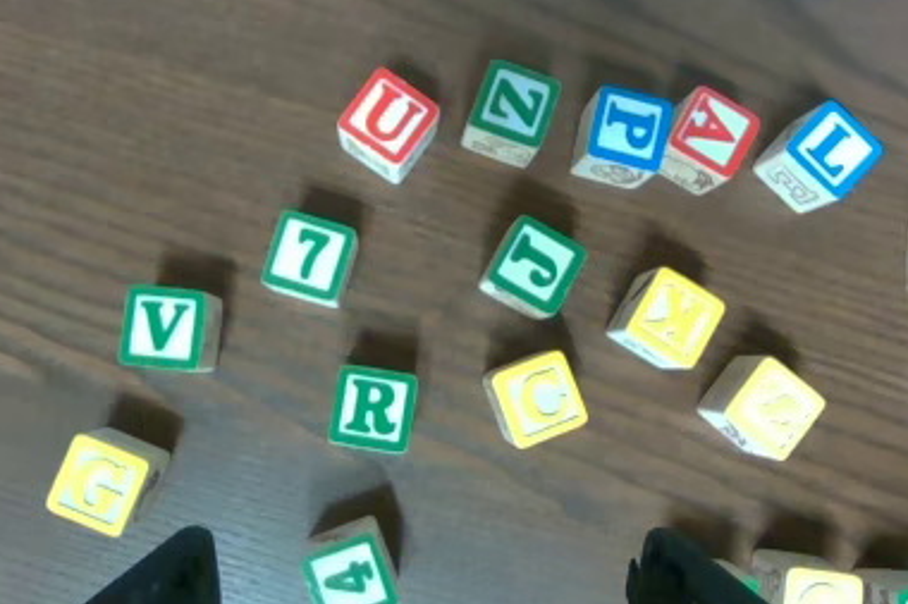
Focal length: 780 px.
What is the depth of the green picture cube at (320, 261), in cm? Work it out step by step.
Real size ≈ 3.2 cm
Endpoints: (270, 246), (350, 270)
Size in the image = √((350 − 270)² + (270 − 246)²) = 84 px
Distance from the camera = focal length × real size ÷ size in the image = 780 × 3.2 ÷ 84 = 29.7 cm
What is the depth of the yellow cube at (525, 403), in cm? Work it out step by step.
Real size ≈ 3.3 cm
Endpoints: (495, 415), (575, 384)
Size in the image = √((575 − 495)² + (415 − 384)²) = 86 px
Distance from the camera = focal length × real size ÷ size in the image = 780 × 3.3 ÷ 86 = 29.9 cm
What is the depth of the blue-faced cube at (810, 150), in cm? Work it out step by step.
Real size ≈ 3.6 cm
Endpoints: (787, 127), (852, 191)
Size in the image = √((852 − 787)² + (191 − 127)²) = 91 px
Distance from the camera = focal length × real size ÷ size in the image = 780 × 3.6 ÷ 91 = 30.9 cm
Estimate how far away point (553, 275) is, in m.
0.299
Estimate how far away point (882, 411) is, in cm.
32.9
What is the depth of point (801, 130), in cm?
30.8
